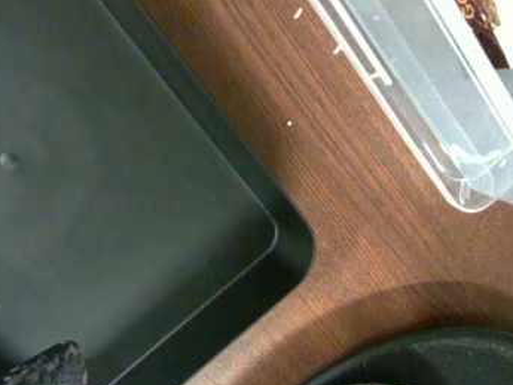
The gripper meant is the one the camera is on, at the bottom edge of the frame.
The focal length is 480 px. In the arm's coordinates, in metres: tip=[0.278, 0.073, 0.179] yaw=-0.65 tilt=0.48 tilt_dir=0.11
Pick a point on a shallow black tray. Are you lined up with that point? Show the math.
Shallow black tray: at (73, 214)
Where the gripper would land: (204, 212)
Error right in the picture ≈ -0.066 m
Error up in the picture ≈ 0.003 m
Picture right, in the arm's axes = (cos(yaw), sin(yaw)) = (cos(-0.65), sin(-0.65)) = (0.796, -0.605)
Picture up, in the arm's axes = (-sin(yaw), cos(yaw)) = (0.605, 0.796)
Move = error right · picture right + error up · picture up = -0.066 · (0.796, -0.605) + 0.003 · (0.605, 0.796) = (-0.051, 0.042) m
Target = tip + move = (0.278, 0.073) + (-0.051, 0.042) = (0.227, 0.115) m
Distance to move = √((-0.051)² + 0.042²) = 0.066 m
Lined up (within 0.02 m)? 0.066 ≥ 0.02, so no
